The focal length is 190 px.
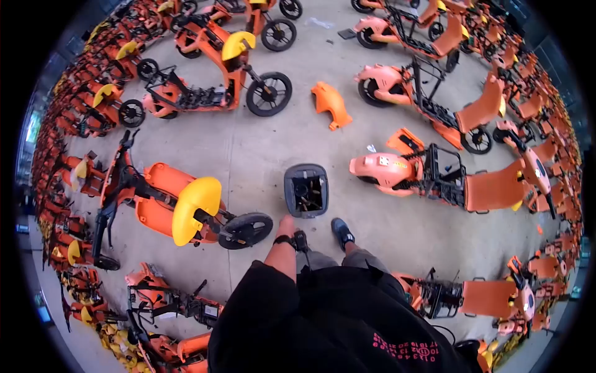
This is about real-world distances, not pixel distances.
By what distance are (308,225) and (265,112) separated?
92.7 cm

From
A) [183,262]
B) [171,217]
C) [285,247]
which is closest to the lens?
[285,247]

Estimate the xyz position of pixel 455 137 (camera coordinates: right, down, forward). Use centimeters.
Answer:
(130.6, -49.4, 125.0)

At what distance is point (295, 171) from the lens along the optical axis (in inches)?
41.43

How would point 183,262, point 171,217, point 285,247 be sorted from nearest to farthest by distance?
point 285,247 → point 171,217 → point 183,262

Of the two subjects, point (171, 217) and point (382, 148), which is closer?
point (171, 217)

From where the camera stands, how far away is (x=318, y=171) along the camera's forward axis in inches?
41.74

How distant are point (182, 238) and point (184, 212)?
11.4cm

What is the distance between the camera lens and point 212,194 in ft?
2.289

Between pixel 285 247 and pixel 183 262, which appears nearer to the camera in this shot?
pixel 285 247

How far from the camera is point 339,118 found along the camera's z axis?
1.344 meters

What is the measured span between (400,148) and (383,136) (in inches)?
14.21

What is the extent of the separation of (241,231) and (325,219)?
599mm

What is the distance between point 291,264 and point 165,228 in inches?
21.22

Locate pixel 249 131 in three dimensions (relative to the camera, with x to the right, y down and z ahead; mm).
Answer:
(-454, -499, 1426)

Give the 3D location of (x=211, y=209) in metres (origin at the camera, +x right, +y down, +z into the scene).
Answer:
(-0.380, 0.066, 0.699)

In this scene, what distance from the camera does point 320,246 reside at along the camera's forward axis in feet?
4.215

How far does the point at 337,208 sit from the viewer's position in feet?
4.577

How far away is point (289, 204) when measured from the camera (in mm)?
1046

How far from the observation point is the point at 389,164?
1.015 m

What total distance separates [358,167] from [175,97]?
5.299 ft

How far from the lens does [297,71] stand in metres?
1.441
